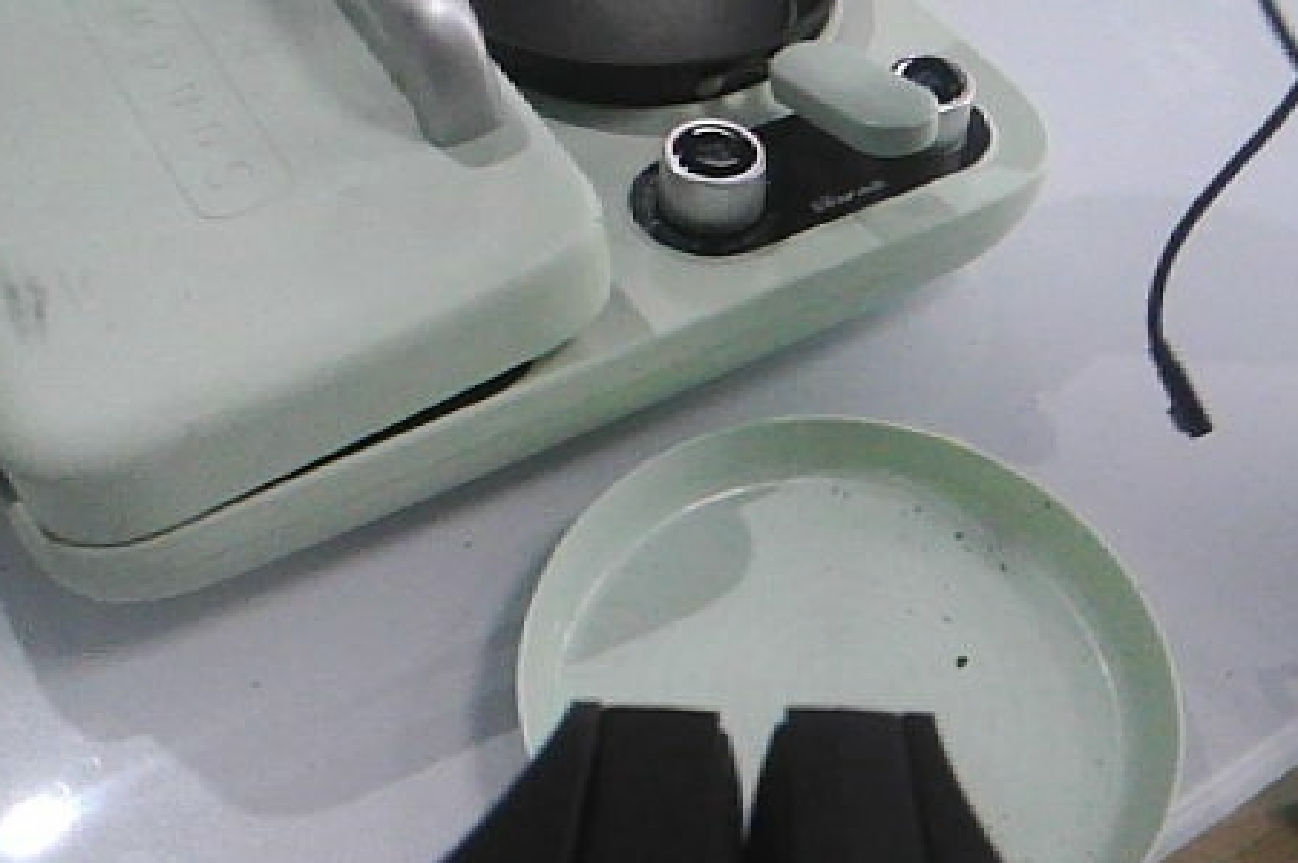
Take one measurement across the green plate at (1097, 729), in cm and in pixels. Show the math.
Real span ≈ 18.5 cm
Edges: (561, 535), (1180, 752)
Span in the image = √((1180 - 561)² + (752 - 535)²) = 656 px
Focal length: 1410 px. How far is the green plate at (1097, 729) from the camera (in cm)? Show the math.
Distance = focal length × real span / span in the image = 1410 × 18.5 / 656 = 39.8 cm
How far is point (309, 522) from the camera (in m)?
0.384
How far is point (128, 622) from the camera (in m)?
0.408
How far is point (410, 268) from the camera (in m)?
0.362
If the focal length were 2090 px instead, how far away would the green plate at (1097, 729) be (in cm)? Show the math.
Distance = focal length × real span / span in the image = 2090 × 18.5 / 656 = 58.9 cm
